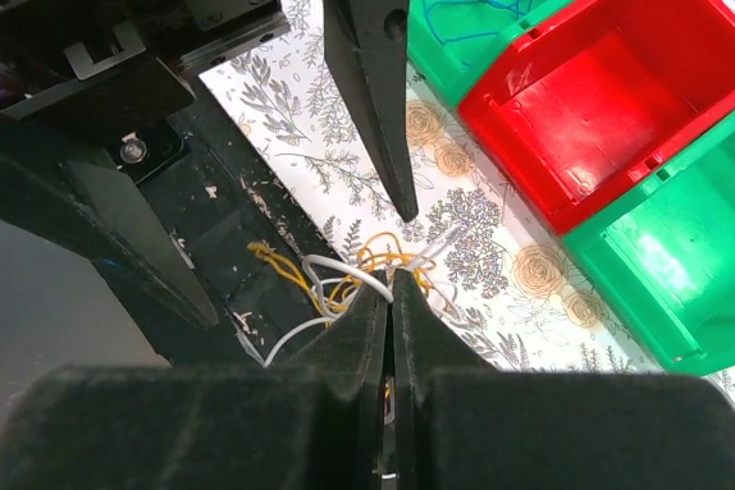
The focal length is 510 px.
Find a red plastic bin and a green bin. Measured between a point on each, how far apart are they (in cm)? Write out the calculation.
Red plastic bin: pixel (613, 85), depth ≈ 40.7 cm
Green bin: pixel (695, 256), depth ≈ 37.2 cm
Gap across the image ≈ 14.5 cm
Depth gap = 40.7 − 37.2 = 3.5 cm
Total distance = √(gap across the image² + depth gap²) = √(14.5² + 3.5²) = 14.9 cm
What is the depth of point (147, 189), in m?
0.387
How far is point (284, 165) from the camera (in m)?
0.390
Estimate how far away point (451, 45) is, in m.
0.413
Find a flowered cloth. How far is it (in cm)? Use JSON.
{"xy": [528, 311], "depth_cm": 36.3}
